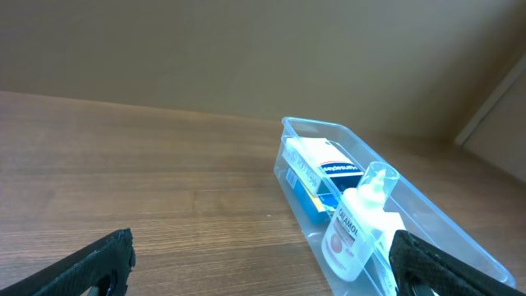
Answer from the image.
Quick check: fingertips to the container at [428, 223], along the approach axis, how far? Approximately 17.5 cm.
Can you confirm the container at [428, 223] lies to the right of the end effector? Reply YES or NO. YES.
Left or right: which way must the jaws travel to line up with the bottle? Right.
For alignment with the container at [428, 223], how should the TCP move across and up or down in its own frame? Right by 19.8 cm / down by 14.7 cm.
